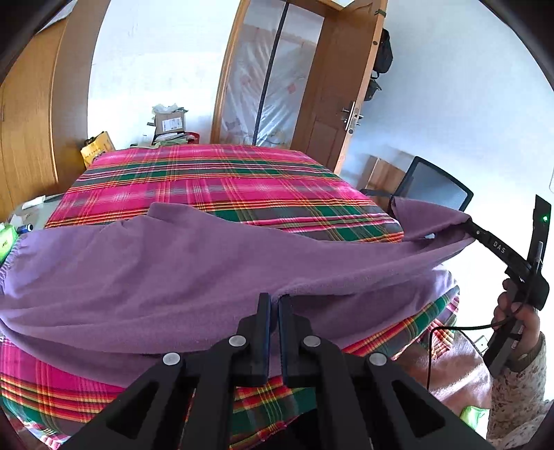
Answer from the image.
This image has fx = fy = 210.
**Depth comparison between point column 283, row 248 and the plaid bedspread at column 215, row 180: which is farther?**
plaid bedspread at column 215, row 180

**Looking at this photo, what's the depth of point column 248, row 173 in centimetres? Digits only.**
49.6

**Give an estimate of the distance between point column 130, row 234 and the plaid bedspread at column 215, row 180. In centimetres, please. Digits only.**
26.0

**I need to know which is nearer the camera, point column 266, row 189 or point column 130, row 234.**
point column 130, row 234

**how far is point column 283, row 248 from point column 266, row 189 in real life
In centimetres, please. Digits only.**
23.1

**Less than 50 cm between the lens and point column 137, row 261?**
yes

